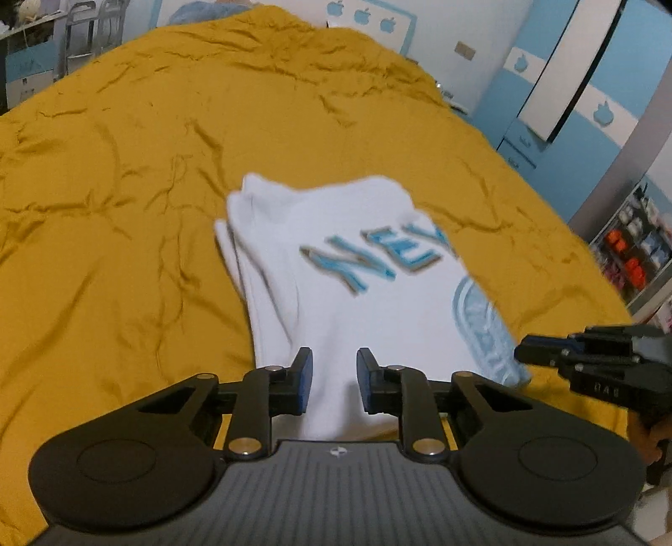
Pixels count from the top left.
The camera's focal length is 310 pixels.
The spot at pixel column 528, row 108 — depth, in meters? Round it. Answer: Roughly 1.59 meters.
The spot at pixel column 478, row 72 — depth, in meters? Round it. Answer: Roughly 1.81 meters.
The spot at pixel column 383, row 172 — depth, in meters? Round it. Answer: Roughly 0.52 meters.
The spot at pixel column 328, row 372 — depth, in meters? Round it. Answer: Roughly 0.19 meters.
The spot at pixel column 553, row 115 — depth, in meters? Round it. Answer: Roughly 1.40 meters.
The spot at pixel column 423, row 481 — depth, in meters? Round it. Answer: Roughly 0.05 meters.
